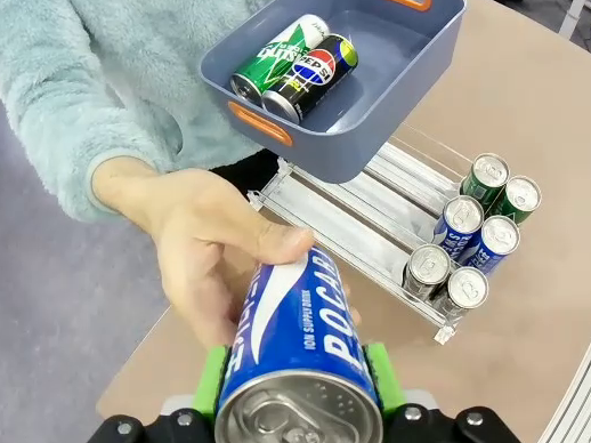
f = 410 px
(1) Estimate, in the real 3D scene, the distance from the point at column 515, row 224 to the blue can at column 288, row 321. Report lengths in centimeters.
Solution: 48.2cm.
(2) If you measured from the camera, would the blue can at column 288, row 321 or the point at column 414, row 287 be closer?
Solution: The blue can at column 288, row 321.
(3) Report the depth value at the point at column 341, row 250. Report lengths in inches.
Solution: 24.8in.
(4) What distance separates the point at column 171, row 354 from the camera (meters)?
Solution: 0.608m.
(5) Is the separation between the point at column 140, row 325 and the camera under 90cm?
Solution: No.
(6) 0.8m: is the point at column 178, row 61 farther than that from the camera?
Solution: No.
